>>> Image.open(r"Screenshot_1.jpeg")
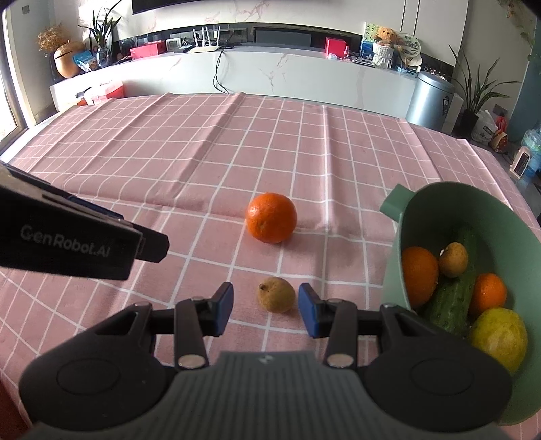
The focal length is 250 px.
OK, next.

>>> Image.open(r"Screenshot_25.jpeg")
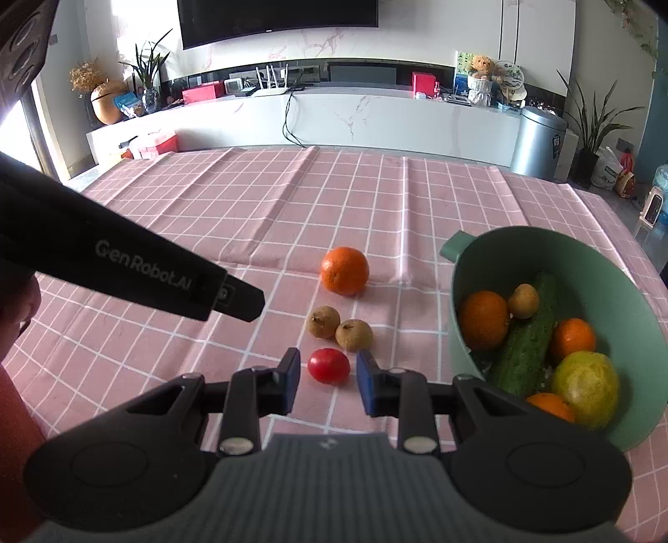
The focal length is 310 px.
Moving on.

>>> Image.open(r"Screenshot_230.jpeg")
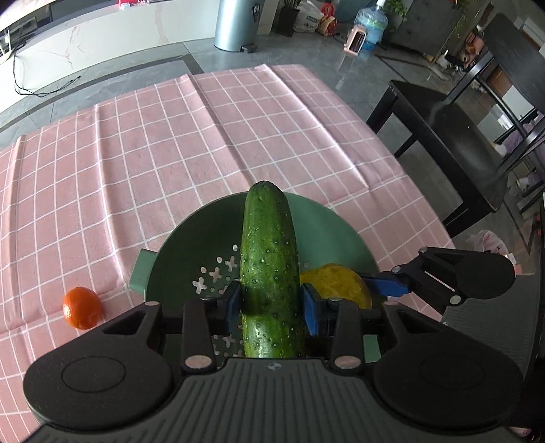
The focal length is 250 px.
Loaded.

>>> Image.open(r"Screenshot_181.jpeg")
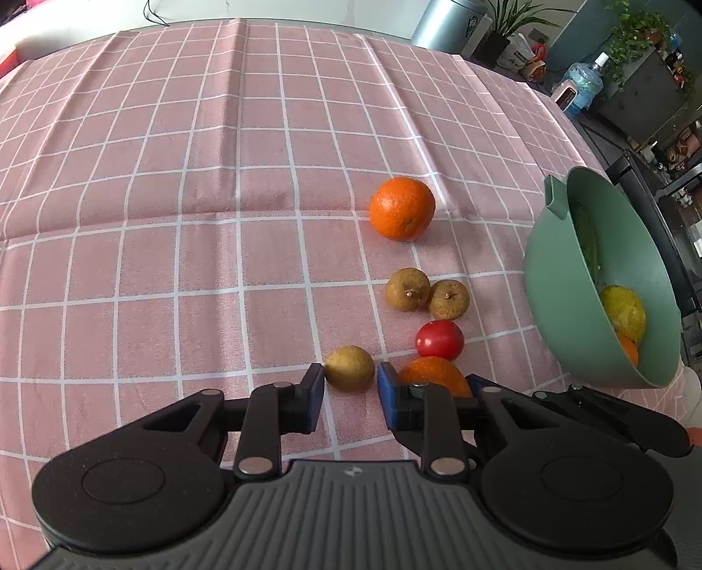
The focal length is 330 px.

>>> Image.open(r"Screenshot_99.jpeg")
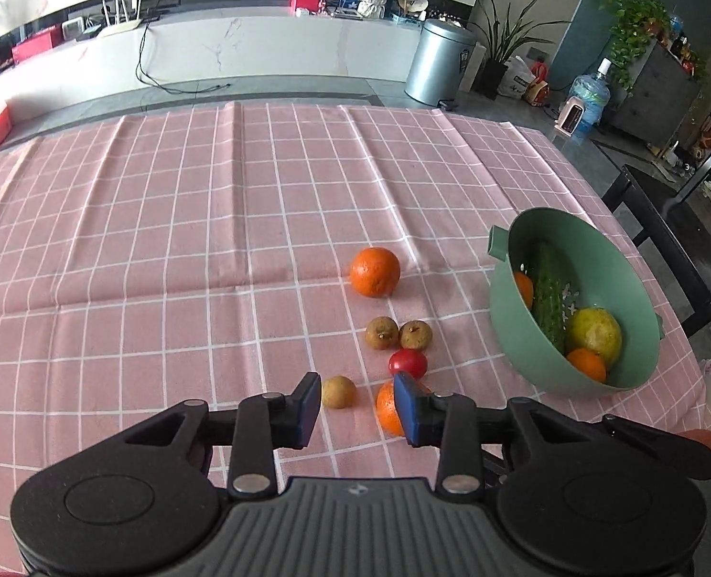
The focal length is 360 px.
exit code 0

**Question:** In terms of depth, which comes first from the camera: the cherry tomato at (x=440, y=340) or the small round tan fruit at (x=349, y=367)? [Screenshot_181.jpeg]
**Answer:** small round tan fruit

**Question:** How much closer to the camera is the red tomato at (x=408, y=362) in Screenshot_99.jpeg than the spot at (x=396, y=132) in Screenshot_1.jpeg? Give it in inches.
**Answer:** 5.3

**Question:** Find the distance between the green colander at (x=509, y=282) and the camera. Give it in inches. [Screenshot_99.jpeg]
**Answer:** 9.9

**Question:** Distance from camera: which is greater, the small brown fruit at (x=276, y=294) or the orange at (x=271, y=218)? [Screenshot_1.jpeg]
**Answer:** orange

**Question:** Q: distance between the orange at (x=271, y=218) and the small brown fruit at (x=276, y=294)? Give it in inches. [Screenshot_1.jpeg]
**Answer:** 2.4

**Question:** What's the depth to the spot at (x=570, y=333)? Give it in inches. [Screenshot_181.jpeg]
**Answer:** 7.0

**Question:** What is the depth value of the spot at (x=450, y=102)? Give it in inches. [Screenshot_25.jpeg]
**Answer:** 52.5

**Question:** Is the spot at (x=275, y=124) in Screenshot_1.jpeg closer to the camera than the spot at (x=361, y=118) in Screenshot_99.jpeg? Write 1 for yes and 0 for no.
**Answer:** 1

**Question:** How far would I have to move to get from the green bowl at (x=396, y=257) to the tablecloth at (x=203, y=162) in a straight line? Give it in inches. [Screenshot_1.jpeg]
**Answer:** 9.9

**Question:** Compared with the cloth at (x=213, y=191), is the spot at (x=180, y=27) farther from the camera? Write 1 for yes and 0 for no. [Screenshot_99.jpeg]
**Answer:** 1

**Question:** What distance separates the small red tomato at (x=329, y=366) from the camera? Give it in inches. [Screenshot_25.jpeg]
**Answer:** 8.4

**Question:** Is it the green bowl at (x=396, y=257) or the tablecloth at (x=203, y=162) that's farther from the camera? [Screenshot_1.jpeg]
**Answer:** tablecloth

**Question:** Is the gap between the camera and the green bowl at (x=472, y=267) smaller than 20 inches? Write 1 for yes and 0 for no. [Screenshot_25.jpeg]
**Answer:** 1

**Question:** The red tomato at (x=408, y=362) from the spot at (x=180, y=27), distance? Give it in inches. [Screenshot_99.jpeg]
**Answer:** 62.7

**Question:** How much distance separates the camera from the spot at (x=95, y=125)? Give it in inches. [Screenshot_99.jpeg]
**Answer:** 15.6

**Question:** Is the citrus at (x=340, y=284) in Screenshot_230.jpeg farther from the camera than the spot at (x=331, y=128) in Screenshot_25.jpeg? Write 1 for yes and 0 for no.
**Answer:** 0

